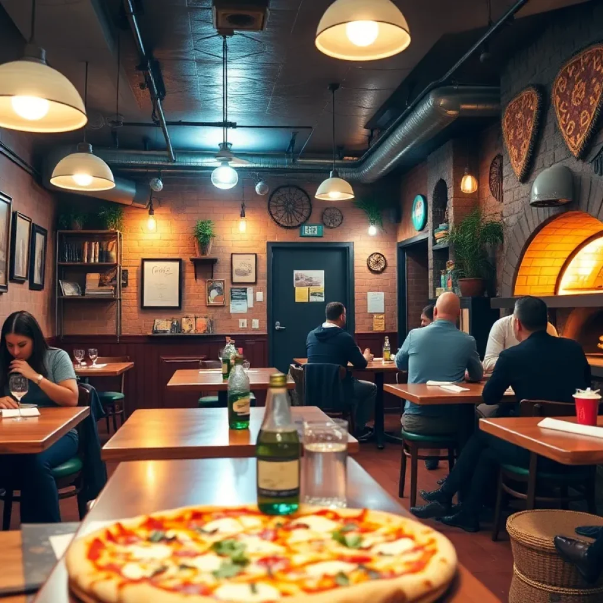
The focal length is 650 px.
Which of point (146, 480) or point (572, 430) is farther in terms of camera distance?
point (572, 430)

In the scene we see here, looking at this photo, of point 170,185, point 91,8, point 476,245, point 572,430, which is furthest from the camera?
point 170,185

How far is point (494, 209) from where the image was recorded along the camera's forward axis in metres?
6.33

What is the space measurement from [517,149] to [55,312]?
561cm

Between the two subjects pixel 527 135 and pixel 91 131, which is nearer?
pixel 527 135

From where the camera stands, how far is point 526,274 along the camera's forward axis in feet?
17.5

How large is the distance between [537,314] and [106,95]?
420 centimetres

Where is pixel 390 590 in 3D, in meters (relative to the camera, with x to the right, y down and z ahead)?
(0.11, 0.36, 0.81)

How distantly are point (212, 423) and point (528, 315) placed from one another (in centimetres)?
177

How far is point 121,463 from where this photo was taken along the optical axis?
1.88m

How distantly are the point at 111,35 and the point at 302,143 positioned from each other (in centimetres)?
342

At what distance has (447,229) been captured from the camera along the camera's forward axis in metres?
6.75

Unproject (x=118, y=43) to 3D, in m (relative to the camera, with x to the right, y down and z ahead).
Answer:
(-1.34, -1.88, 4.77)

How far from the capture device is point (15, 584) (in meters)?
1.24

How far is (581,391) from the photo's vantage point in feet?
8.57

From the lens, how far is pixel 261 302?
8.44 meters

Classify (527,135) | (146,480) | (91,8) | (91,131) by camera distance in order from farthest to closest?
(91,131) > (527,135) > (91,8) > (146,480)

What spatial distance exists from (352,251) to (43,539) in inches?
290

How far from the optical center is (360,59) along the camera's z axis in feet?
9.53

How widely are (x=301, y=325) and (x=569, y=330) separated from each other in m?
4.19

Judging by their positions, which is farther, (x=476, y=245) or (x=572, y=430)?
(x=476, y=245)

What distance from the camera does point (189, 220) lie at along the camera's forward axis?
8352mm

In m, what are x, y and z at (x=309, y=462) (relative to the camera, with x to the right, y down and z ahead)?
(0.02, 0.32, 1.29)
